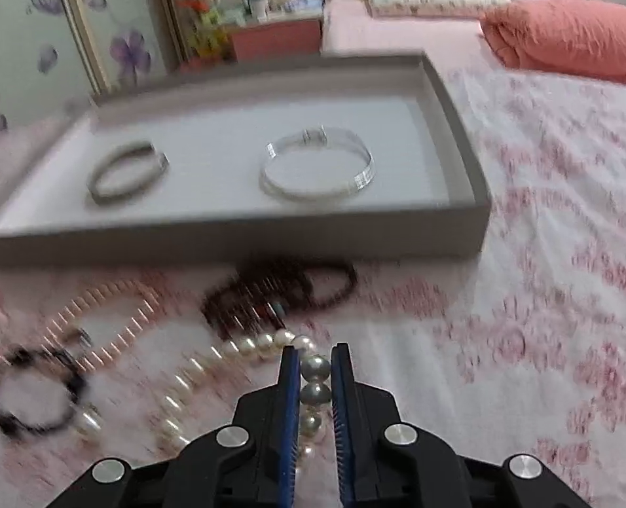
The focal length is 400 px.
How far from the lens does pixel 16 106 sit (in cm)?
99.7

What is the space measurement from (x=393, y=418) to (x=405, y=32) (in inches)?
62.55

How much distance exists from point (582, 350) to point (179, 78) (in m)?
0.374

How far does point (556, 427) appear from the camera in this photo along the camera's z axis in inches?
4.83

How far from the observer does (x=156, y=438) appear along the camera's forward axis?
14.1 cm

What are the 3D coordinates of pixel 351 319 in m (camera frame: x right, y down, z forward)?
(0.016, 0.028, 0.172)

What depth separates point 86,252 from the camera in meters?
0.204

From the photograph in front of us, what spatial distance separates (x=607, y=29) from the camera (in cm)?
79.4

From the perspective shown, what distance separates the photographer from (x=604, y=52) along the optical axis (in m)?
0.804

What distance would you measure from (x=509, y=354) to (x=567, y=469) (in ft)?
0.180

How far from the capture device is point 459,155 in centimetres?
21.3

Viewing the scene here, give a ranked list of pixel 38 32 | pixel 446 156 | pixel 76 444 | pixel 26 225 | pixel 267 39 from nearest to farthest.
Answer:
pixel 76 444 → pixel 446 156 → pixel 26 225 → pixel 38 32 → pixel 267 39

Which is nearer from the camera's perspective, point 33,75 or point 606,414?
point 606,414

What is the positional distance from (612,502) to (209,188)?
27.1 centimetres

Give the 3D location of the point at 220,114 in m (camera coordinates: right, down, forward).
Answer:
(-0.080, -0.121, 0.329)

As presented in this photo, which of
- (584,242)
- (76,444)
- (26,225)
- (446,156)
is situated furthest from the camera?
(26,225)

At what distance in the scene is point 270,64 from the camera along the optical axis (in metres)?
0.327

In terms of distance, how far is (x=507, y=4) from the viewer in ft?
3.376

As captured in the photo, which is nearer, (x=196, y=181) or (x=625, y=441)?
(x=625, y=441)

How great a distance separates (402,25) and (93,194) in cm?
154.3

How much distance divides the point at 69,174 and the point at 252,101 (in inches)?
6.88

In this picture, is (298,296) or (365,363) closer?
(365,363)

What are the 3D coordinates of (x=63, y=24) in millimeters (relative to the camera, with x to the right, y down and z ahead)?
(-967, -887, 1152)
